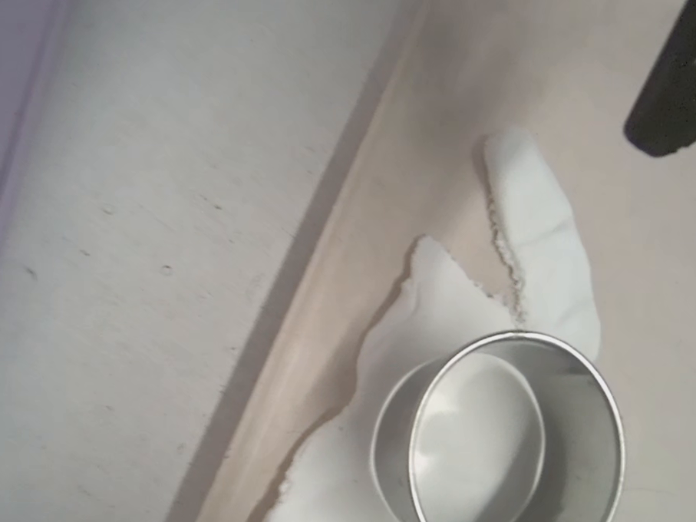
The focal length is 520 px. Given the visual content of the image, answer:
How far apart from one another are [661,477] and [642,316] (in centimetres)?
6.1

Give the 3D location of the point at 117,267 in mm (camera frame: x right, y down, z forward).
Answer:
(-83, 2, 175)

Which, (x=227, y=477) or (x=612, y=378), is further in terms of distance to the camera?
(x=612, y=378)

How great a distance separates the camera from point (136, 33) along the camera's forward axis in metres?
0.203

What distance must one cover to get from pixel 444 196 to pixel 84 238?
0.140 metres

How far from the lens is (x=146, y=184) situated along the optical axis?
187mm

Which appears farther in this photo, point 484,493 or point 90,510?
point 484,493

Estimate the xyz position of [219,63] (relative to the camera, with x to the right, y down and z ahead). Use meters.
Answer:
(-0.052, -0.071, 0.210)

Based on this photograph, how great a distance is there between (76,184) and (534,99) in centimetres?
19.0

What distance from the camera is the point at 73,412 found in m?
0.157

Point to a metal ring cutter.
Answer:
(607, 434)

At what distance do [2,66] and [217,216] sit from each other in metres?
0.094

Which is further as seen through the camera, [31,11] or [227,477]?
[31,11]

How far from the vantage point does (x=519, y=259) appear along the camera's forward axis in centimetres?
22.0

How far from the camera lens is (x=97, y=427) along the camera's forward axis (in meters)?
0.159

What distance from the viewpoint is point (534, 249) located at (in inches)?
8.76

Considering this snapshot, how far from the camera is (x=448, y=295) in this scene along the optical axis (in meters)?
0.207

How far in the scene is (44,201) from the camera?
17.3cm
